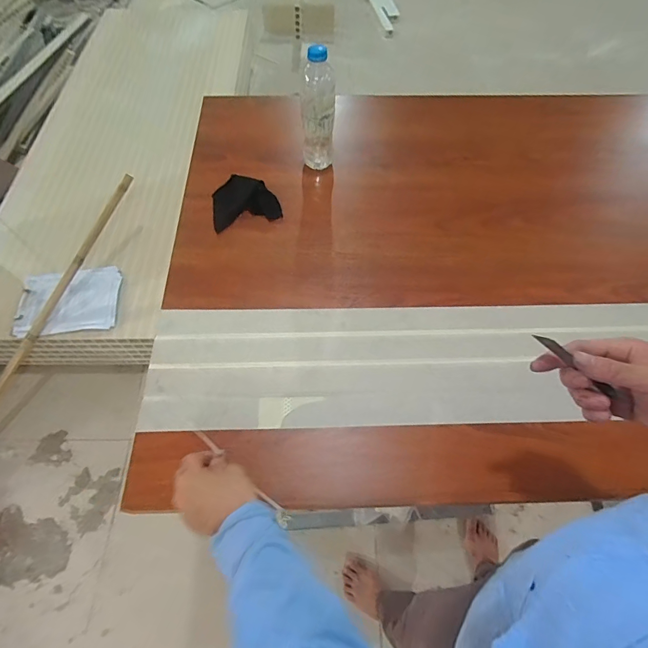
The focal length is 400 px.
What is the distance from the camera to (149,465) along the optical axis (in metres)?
0.54

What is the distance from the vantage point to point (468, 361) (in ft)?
2.03

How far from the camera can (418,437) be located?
0.56 meters

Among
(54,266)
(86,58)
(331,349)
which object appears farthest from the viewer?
(86,58)

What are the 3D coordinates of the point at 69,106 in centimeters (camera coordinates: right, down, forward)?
(-112.8, -96.4, 177.6)

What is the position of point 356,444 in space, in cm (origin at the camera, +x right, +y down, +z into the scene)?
(4.4, 16.5, 55.1)

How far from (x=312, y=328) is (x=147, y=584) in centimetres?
104.5

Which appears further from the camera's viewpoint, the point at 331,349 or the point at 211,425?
the point at 331,349

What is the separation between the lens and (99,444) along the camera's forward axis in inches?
52.85

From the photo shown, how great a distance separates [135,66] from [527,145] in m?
1.78

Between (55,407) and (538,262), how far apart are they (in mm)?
1553

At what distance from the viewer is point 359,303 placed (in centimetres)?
66.3

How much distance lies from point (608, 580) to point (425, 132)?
2.781 feet

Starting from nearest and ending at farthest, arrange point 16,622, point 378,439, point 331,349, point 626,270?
point 378,439 < point 331,349 < point 626,270 < point 16,622

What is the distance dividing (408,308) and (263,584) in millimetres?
441

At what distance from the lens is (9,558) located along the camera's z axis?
3.874 feet

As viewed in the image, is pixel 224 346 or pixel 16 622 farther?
pixel 16 622

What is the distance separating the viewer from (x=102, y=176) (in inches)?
65.01

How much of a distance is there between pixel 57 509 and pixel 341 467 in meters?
1.18

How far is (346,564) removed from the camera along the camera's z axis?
1.18 m

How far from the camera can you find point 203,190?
0.78 m

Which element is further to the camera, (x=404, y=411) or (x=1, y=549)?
(x=1, y=549)

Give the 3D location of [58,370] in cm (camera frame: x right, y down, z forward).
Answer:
(-96.4, 16.9, 145.7)
